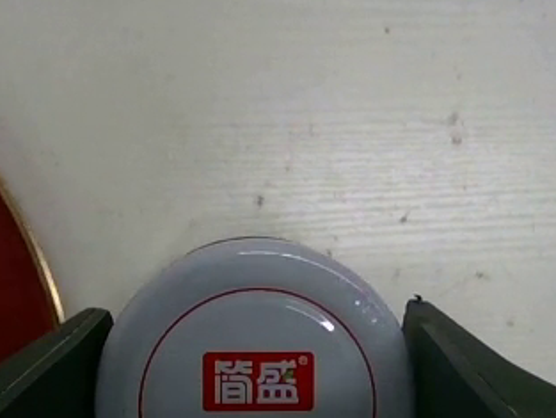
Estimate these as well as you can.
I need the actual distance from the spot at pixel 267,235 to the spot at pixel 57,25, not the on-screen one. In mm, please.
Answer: 109 mm.
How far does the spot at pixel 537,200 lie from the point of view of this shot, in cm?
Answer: 25.9 cm.
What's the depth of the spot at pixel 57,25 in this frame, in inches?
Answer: 10.2 in.
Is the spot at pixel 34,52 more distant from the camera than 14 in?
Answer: Nope.
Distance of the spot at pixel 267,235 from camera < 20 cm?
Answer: Nope.
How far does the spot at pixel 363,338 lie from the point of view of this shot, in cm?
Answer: 13.0 cm.
